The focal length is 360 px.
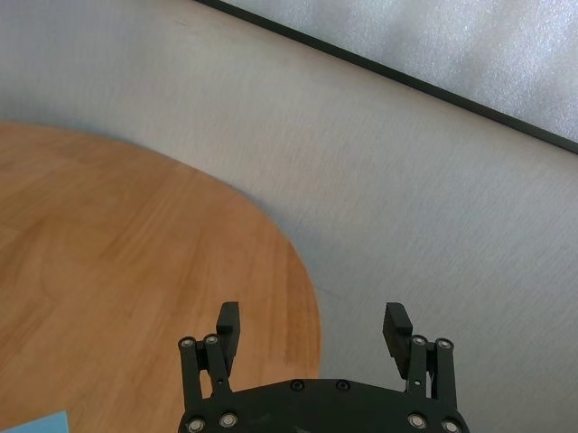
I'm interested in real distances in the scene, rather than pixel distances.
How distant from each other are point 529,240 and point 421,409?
50.6cm

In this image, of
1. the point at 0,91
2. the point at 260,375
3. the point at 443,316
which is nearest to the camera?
the point at 260,375

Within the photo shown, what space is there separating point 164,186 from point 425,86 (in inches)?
14.87

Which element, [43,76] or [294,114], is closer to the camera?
[294,114]

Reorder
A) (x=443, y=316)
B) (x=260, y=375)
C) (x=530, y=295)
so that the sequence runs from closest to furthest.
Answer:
(x=260, y=375), (x=530, y=295), (x=443, y=316)

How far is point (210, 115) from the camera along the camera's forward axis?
1.810ft

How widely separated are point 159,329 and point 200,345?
18.3cm

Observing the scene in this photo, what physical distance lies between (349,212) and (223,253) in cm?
22.4

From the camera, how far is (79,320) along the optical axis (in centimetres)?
28.2

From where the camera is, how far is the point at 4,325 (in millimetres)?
259

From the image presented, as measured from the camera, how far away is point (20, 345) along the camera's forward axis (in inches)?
9.85

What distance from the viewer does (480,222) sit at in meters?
0.51

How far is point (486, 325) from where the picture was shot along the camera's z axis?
569 millimetres

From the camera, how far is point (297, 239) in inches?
23.49

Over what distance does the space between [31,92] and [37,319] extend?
20.88 inches

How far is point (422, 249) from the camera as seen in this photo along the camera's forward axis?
547 mm

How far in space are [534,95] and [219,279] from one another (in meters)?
0.43

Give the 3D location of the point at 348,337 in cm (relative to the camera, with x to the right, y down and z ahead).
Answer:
(10.8, 21.8, 64.9)

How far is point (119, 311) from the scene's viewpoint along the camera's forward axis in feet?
0.99

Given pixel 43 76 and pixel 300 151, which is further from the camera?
pixel 43 76

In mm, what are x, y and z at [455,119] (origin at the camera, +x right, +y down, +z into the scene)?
(219, -131, 466)

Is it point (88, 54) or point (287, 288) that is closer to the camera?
point (287, 288)

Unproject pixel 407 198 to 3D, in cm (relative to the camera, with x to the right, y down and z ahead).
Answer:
(17.5, -2.9, 52.3)
